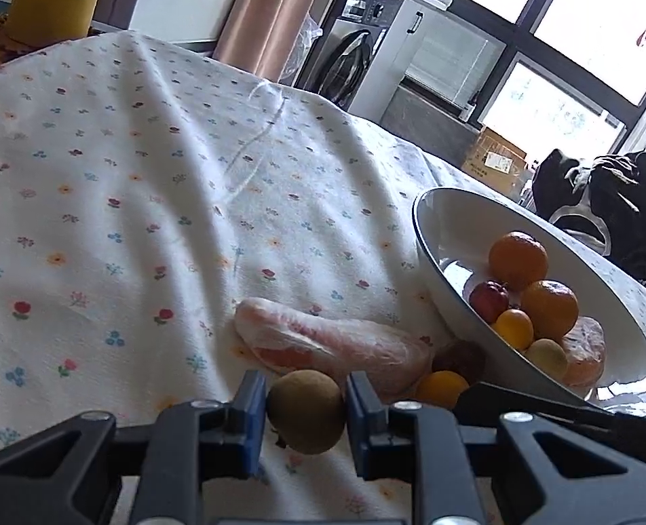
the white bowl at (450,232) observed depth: 34 centimetres
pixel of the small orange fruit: (442,389)
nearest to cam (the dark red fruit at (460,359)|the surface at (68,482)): the surface at (68,482)
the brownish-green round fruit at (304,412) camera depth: 13 centimetres
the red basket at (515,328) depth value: no red basket visible
